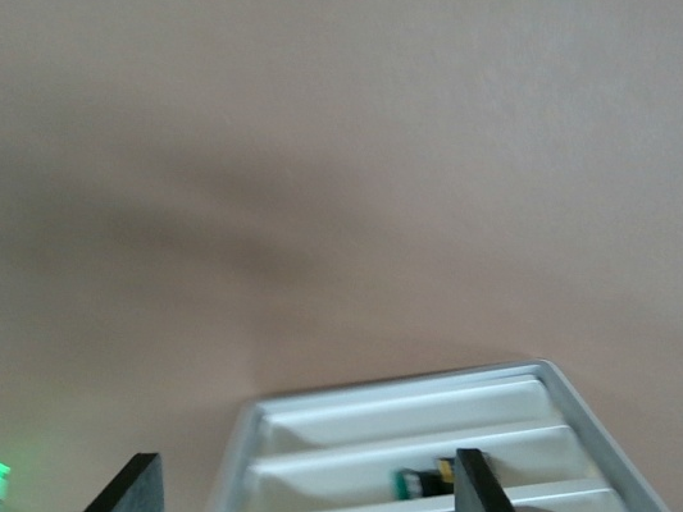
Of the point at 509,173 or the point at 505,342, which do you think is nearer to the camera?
the point at 509,173

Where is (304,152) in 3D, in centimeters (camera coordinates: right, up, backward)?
(-3.0, 8.3, -40.6)

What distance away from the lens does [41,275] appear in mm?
450

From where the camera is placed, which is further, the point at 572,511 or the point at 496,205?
the point at 496,205

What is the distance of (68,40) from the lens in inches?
15.22

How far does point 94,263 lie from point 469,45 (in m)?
0.364

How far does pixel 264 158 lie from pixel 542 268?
0.832ft

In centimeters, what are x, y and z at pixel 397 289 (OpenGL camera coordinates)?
(5.0, -3.0, -44.0)

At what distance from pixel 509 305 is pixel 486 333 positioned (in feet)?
0.109

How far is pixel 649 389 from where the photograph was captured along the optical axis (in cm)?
45.8

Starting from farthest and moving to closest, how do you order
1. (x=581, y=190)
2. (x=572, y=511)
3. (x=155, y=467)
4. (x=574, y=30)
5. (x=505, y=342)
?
(x=505, y=342) > (x=581, y=190) > (x=574, y=30) > (x=572, y=511) > (x=155, y=467)

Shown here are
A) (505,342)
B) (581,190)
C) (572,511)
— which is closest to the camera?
(572,511)

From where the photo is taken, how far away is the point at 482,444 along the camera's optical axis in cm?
38.0

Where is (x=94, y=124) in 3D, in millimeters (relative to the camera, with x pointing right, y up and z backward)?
(-201, 107, -406)

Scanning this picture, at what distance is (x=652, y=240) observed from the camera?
0.415 meters

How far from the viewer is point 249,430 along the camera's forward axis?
1.410 feet

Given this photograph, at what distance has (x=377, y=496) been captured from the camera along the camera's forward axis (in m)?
0.384

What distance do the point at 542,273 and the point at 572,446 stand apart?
0.143 metres

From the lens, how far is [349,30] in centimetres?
37.7

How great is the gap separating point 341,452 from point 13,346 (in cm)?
33.6

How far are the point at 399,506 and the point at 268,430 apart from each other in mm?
162

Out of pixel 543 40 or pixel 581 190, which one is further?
pixel 581 190

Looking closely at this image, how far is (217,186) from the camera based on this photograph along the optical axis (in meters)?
0.417
